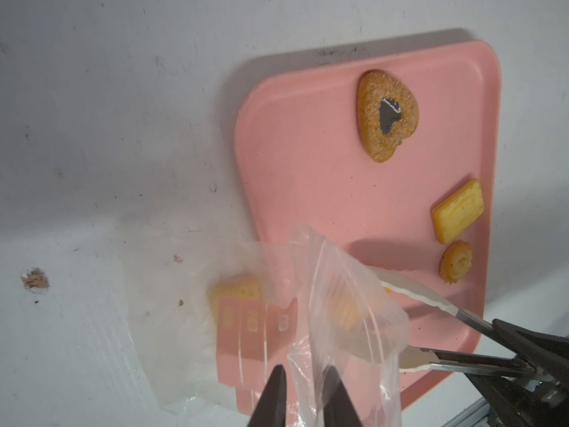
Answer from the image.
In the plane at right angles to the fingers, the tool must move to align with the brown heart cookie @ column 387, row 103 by 6.5 cm to the right and 8.4 cm up.
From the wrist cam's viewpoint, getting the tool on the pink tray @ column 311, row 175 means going up.
